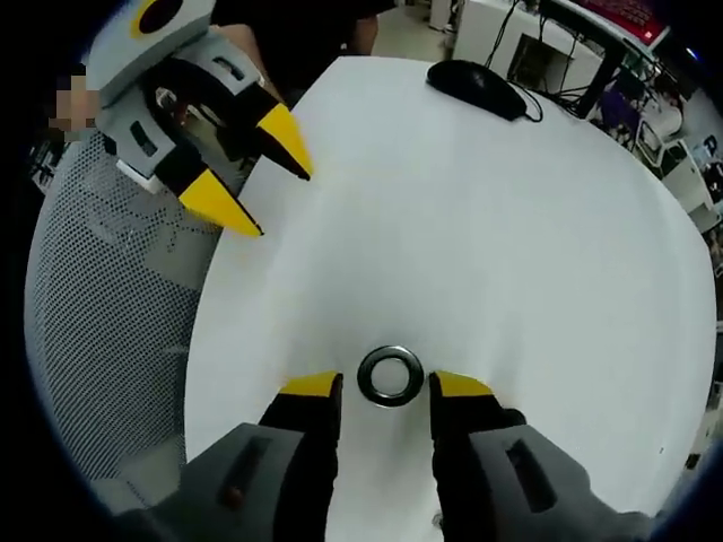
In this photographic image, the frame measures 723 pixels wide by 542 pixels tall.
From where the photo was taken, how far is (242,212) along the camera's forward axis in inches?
4.19

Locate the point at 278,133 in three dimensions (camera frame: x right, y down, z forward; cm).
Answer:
(-5.5, -7.8, 11.2)

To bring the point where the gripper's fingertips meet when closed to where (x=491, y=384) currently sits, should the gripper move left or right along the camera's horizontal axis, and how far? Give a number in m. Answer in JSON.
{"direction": "right", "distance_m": 0.059}

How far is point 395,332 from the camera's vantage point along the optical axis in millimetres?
131

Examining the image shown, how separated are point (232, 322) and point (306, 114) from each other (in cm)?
19.8

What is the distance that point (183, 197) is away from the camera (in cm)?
8.1

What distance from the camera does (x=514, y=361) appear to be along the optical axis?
122mm

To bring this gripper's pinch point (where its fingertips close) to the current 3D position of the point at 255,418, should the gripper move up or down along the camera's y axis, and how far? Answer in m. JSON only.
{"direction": "down", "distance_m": 0.039}

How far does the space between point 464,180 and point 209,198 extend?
166 mm

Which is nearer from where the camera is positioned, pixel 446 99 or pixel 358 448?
pixel 358 448

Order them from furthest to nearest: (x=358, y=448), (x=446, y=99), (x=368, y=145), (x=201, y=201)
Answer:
1. (x=446, y=99)
2. (x=368, y=145)
3. (x=358, y=448)
4. (x=201, y=201)

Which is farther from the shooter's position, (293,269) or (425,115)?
(425,115)

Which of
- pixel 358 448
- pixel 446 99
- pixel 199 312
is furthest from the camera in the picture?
pixel 446 99

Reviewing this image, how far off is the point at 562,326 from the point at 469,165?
0.141 meters

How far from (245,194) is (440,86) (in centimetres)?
22.3

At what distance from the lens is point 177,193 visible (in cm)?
7.9

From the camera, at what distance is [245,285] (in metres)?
0.142

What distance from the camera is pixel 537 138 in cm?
17.8

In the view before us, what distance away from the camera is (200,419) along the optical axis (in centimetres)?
11.3

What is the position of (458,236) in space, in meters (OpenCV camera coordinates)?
(0.054, -0.022, 0.147)

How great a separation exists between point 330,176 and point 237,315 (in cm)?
11.8

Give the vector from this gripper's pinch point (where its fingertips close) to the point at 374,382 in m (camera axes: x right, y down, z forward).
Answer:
(-0.012, 0.007, -0.005)

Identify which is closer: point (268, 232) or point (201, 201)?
point (201, 201)

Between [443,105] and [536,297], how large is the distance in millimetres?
196

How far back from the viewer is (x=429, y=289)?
138 mm

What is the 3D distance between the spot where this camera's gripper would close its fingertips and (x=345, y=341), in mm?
32

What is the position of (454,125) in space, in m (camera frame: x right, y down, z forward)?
(0.073, -0.131, 0.179)
